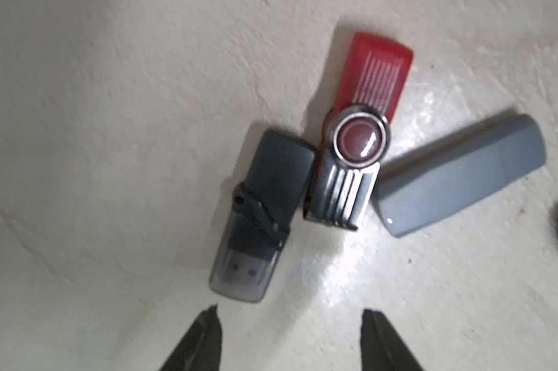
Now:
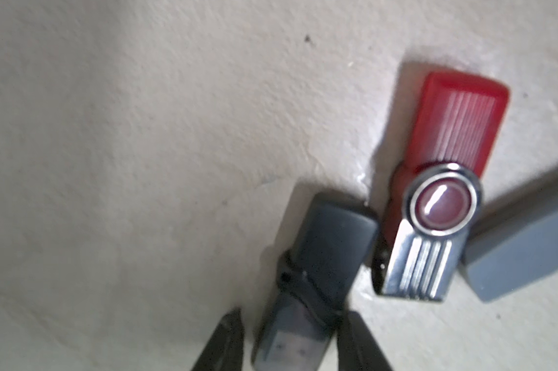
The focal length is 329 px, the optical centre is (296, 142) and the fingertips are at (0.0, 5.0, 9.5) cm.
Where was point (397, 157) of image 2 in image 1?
[329, 105]
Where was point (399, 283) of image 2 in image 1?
[323, 209]
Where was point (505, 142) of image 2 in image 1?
[417, 104]
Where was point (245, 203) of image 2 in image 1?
[201, 131]
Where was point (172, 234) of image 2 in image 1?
[137, 152]
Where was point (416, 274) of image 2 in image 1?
[337, 201]
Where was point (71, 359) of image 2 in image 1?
[30, 263]
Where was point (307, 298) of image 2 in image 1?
[259, 222]
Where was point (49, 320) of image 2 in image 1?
[16, 223]
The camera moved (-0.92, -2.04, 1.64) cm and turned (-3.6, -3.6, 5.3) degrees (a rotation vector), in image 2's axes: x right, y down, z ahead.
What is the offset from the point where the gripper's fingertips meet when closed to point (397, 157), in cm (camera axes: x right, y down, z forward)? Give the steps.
Match in image 1: (329, 105)
Lens distortion: small
With the camera's turn undone = (329, 105) rotated by (3.6, 3.6, -5.3) degrees = (346, 80)
Parallax in y = 80 - 157 = -77 px
Pixels from centre = 80 - 142 = -62 px
Depth = (focal length * move down - pixels from centre * move ahead) / parallax = (329 * (-2.04) - (-62) * 1.64) / (-77) = (-671.16 - (-101.68)) / (-77) = -569.48 / (-77) = 7.4 cm
Right of the camera = (x - centre x) * depth / focal length = (397 - 296) * 7.4 / 329 = 2.3 cm
Down from the camera = (y - centre y) * depth / focal length = (157 - 142) * 7.4 / 329 = 0.3 cm
Offset = (right, down, depth) - fingertips = (2.3, 0.3, 7.4) - (0.0, 5.0, 9.5) = (2.3, -4.7, -2.1) cm
Would closing now pinch that exact spot? no
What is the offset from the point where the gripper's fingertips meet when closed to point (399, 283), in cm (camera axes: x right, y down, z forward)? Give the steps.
Match in image 1: (323, 209)
Lens distortion: small
With the camera's turn undone = (323, 209) rotated by (3.6, 3.6, -5.3) degrees = (349, 184)
Parallax in y = 184 - 283 = -99 px
Pixels from centre = 184 - 142 = 42 px
Depth = (focal length * move down - pixels from centre * move ahead) / parallax = (329 * (-2.04) - 42 * 1.64) / (-99) = (-671.16 - 68.88) / (-99) = -740.04 / (-99) = 7.5 cm
Right of the camera ~ 2.4 cm
Down from the camera ~ 3.0 cm
Offset = (right, down, depth) - fingertips = (2.4, 3.0, 7.5) - (0.0, 5.0, 9.5) = (2.4, -2.0, -2.0) cm
Would closing now pinch that exact spot? no
